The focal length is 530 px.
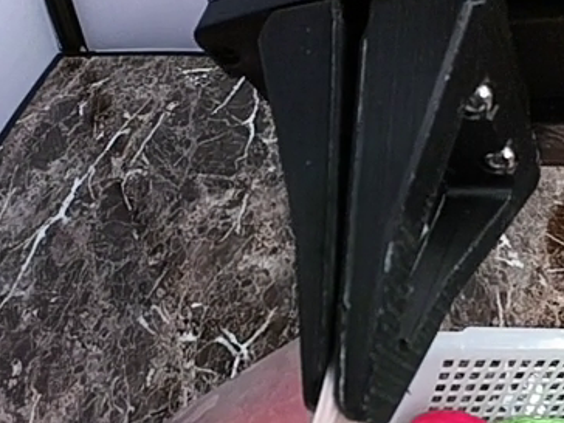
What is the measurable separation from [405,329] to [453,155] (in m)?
0.040

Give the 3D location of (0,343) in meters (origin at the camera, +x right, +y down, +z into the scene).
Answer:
(-0.266, 0.118, 0.442)

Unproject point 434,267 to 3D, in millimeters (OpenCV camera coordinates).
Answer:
(33, 12, 110)

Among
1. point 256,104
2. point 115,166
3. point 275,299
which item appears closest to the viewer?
point 275,299

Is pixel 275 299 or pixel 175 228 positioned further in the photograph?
pixel 175 228

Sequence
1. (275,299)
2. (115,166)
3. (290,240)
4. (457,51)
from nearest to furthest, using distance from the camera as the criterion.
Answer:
1. (457,51)
2. (275,299)
3. (290,240)
4. (115,166)

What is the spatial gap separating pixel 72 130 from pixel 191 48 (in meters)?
0.231

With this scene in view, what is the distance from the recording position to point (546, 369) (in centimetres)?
30.0

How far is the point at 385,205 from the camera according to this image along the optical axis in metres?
0.086

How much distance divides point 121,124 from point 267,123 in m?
0.176

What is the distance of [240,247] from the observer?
488 millimetres

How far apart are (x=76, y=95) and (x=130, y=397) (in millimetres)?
424

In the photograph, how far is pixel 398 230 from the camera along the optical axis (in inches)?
3.38

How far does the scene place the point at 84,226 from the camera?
51.8 cm

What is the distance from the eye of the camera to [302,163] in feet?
0.319

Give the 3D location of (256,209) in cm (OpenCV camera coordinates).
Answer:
(-2.5, -0.2, 51.5)

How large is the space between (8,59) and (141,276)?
15.95 inches

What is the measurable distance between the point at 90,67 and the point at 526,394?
26.12 inches

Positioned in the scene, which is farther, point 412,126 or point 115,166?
point 115,166

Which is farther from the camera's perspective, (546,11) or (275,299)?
(275,299)

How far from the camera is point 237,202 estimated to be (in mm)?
522

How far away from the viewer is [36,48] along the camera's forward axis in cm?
70.7

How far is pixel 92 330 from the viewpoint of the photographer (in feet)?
1.460
